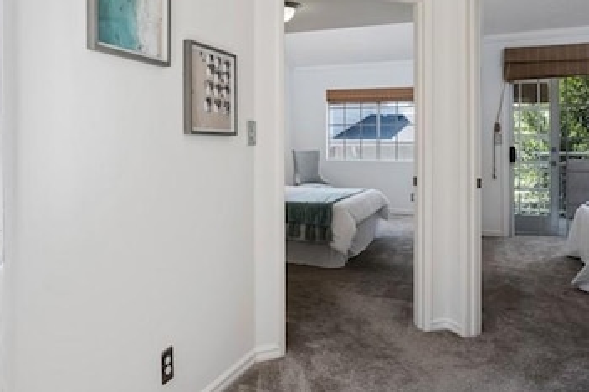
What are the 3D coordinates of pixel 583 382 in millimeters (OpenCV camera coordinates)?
(1298, 826, 2351)

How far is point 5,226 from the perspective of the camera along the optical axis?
49.1 inches

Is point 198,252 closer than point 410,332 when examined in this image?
Yes

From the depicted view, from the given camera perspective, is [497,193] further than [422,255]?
Yes

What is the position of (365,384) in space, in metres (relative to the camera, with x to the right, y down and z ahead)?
(0.32, 0.83, 2.35)

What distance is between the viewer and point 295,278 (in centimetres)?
409

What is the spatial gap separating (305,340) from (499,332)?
1.11 metres

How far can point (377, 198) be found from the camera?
5.19 metres

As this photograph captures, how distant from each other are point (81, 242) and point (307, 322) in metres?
1.87

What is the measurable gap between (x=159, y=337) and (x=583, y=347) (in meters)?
2.20

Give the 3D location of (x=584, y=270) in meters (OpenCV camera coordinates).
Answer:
(2.11, 0.52, 3.71)

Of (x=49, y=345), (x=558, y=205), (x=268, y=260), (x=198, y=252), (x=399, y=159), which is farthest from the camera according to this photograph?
(x=399, y=159)

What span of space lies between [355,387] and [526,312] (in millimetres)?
1534

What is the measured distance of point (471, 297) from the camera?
9.40 ft

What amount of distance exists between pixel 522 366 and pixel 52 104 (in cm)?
238

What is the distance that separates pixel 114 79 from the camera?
1.57 meters

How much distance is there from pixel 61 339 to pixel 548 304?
3.08 metres

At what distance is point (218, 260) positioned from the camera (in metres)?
2.23

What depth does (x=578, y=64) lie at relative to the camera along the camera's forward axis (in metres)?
5.15

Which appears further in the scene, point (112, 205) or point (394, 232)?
point (394, 232)

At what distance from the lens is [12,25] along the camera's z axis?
124 cm

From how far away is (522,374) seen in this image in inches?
96.2

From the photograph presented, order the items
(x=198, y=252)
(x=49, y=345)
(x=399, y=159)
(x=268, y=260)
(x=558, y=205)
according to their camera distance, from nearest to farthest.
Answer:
(x=49, y=345) → (x=198, y=252) → (x=268, y=260) → (x=558, y=205) → (x=399, y=159)
